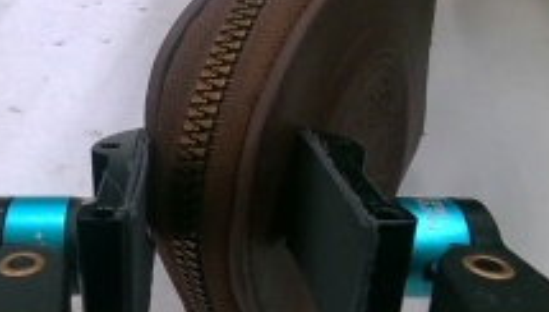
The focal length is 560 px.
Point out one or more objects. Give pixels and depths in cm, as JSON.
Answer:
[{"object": "pouch", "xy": [297, 106], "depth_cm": 9.2}]

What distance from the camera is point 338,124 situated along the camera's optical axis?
4.26 inches

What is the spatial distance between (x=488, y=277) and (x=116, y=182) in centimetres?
5.1

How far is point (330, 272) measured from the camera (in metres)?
0.085

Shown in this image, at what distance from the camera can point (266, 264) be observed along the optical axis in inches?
3.75

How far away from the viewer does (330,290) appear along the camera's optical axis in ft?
0.280

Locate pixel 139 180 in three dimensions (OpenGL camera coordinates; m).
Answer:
(-0.021, -0.004, -0.082)

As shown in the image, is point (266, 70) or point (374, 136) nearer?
point (266, 70)

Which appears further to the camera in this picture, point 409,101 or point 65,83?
point 65,83

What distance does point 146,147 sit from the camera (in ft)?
0.298

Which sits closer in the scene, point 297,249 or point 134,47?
point 297,249

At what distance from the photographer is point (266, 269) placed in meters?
0.096

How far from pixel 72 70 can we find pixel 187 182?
0.474 feet

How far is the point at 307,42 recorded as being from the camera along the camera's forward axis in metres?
0.090

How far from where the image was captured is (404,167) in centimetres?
17.5

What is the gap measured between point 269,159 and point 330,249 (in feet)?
0.054

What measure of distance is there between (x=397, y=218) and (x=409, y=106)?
87 millimetres

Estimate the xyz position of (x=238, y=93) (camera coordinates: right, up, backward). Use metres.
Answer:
(-0.006, 0.009, -0.085)
